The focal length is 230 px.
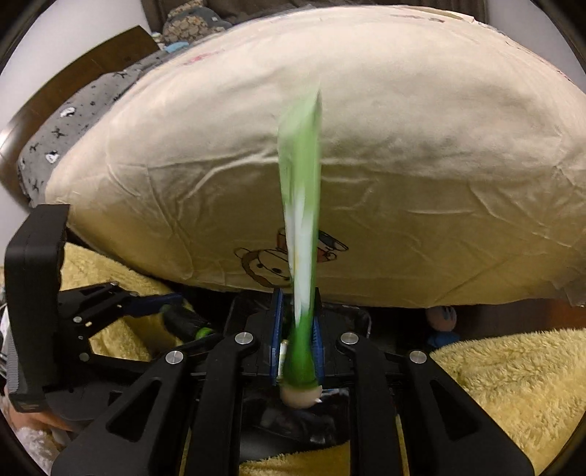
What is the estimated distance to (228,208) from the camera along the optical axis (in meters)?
0.16

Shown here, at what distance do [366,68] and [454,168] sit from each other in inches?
2.67

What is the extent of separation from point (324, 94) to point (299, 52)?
0.135 feet

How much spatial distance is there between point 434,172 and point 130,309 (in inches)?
9.02

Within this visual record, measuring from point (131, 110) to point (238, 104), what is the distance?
0.17m

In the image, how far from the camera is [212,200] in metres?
0.15

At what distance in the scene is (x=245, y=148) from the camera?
0.12 m

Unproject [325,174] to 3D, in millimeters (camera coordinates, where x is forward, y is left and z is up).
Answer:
(116, -18, 36)

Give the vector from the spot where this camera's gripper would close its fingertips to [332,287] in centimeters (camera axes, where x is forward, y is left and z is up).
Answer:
(10.7, -4.2, -1.4)

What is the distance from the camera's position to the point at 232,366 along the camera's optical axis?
0.06 m

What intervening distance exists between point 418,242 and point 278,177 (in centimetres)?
10.4

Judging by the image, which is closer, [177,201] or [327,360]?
[327,360]

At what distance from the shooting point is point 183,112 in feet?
0.40

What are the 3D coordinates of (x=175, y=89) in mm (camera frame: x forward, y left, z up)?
(135, 95, 124)

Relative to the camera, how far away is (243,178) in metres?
0.13

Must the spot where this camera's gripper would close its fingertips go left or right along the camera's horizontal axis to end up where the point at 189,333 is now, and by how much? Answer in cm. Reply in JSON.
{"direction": "left", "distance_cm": 7.5}

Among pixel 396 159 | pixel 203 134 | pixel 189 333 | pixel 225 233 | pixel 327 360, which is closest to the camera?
pixel 327 360

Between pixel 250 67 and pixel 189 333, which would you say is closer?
pixel 250 67

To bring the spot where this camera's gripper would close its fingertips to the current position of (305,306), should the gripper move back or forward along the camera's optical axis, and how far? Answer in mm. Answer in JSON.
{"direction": "back", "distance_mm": 29}

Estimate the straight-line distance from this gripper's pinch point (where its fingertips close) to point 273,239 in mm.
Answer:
66

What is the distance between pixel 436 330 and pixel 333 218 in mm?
345

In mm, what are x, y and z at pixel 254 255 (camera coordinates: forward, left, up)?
(209, 35, -13)

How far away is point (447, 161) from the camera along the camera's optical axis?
0.09 meters

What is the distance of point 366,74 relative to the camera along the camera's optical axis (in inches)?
3.36

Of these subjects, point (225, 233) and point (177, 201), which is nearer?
point (177, 201)

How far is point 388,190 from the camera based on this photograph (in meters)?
0.11

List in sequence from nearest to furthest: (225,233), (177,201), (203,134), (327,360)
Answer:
1. (327,360)
2. (203,134)
3. (177,201)
4. (225,233)
